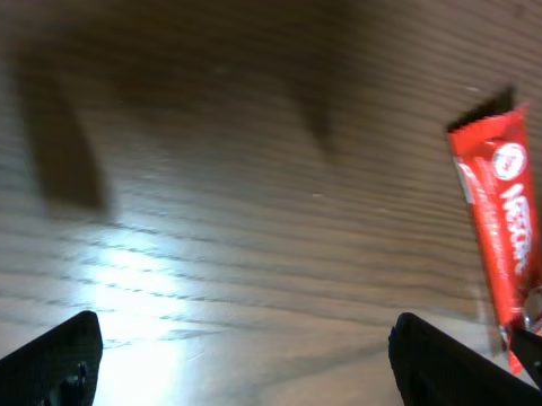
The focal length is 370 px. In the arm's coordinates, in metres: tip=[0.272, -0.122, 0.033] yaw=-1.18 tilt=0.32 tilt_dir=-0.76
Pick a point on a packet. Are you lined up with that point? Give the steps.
Packet: pixel (487, 139)
Going straight down, the gripper lands at: (205, 256)
Offset right in the image ≈ 0.117 m
Offset up in the image ≈ 0.040 m
Image right, in the arm's axes = (cos(yaw), sin(yaw)) = (cos(-1.18), sin(-1.18)) = (0.381, -0.925)
Image up, in the arm's axes = (-sin(yaw), cos(yaw)) = (0.925, 0.381)
Move = offset right × image right + offset up × image up = 0.117 × (0.381, -0.925) + 0.040 × (0.925, 0.381) = (0.082, -0.093) m
Goal = tip + move = (0.272, -0.122) + (0.082, -0.093) = (0.354, -0.215) m
Length of the move = √(0.082² + (-0.093)²) = 0.124 m
Lined up (within 0.02 m)? 0.124 ≥ 0.02, so no
